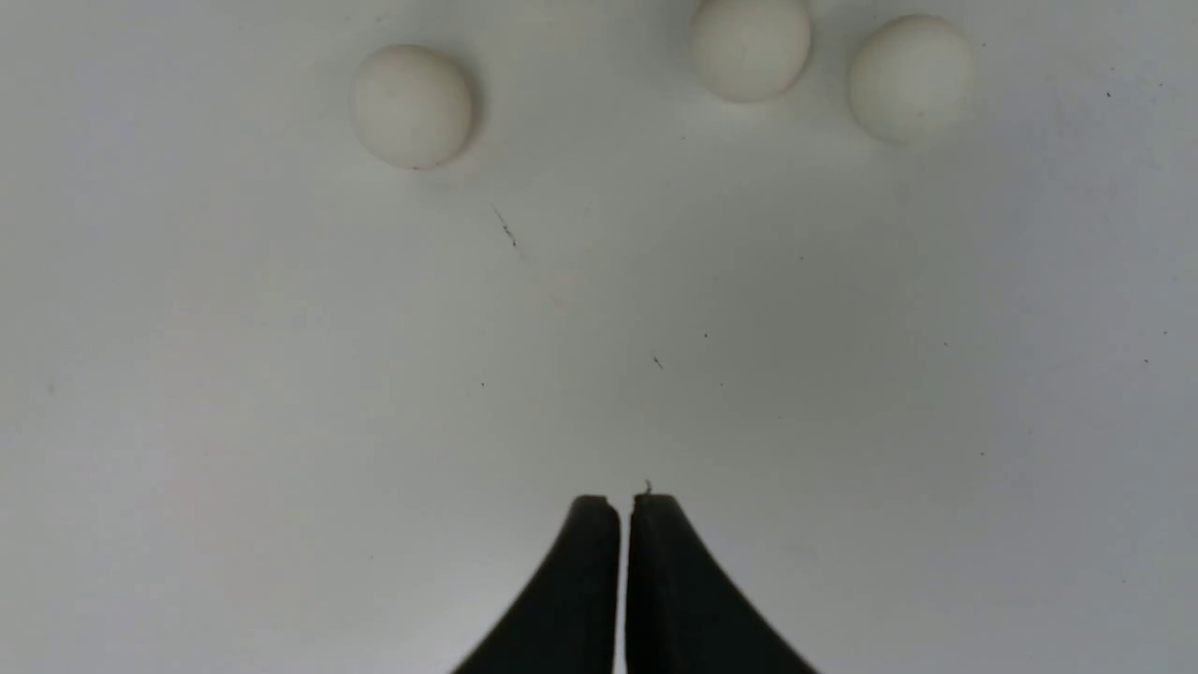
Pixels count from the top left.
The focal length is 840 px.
The ball at (409, 99) is at a depth of 27.0 centimetres.
Side to side, the width of the ball at (409, 99) is about 3.9 centimetres.
